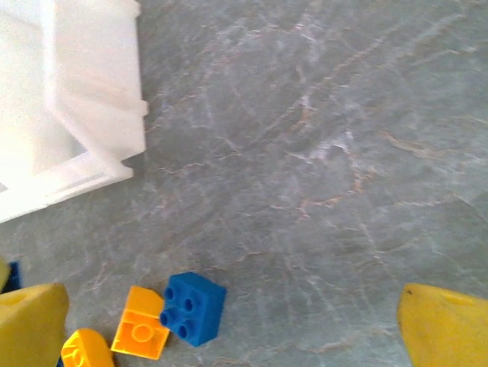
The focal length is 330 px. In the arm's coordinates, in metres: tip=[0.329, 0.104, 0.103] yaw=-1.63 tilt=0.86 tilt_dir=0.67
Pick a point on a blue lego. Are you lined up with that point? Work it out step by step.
Blue lego: at (190, 313)
Going straight down, the gripper lands at: (340, 268)
Gap right in the image ≈ -0.078 m
Gap up in the image ≈ -0.028 m
Image right, in the arm's axes = (cos(yaw), sin(yaw)) = (cos(-1.63), sin(-1.63)) = (-0.059, -0.998)
Image up, in the arm's axes = (-sin(yaw), cos(yaw)) = (0.998, -0.059)
Move = gap right * image right + gap up * image up = -0.078 * (-0.059, -0.998) + (-0.028) * (0.998, -0.059) = (-0.023, 0.079) m
Goal = tip + move = (0.329, 0.104) + (-0.023, 0.079) = (0.306, 0.183) m
Distance to move = sqrt((-0.023)^2 + 0.079^2) = 0.082 m
Lined up (within 0.02 m)? 0.082 >= 0.02, so no
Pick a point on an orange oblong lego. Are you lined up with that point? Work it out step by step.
Orange oblong lego: at (140, 338)
Going straight down, the gripper lands at: (340, 268)
Gap right in the image ≈ -0.127 m
Gap up in the image ≈ -0.052 m
Image right, in the arm's axes = (cos(yaw), sin(yaw)) = (cos(-1.63), sin(-1.63)) = (-0.059, -0.998)
Image up, in the arm's axes = (-sin(yaw), cos(yaw)) = (0.998, -0.059)
Move = gap right * image right + gap up * image up = -0.127 * (-0.059, -0.998) + (-0.052) * (0.998, -0.059) = (-0.044, 0.130) m
Goal = tip + move = (0.329, 0.104) + (-0.044, 0.130) = (0.285, 0.234) m
Distance to move = sqrt((-0.044)^2 + 0.130^2) = 0.137 m
Lined up (within 0.02 m)? 0.137 >= 0.02, so no
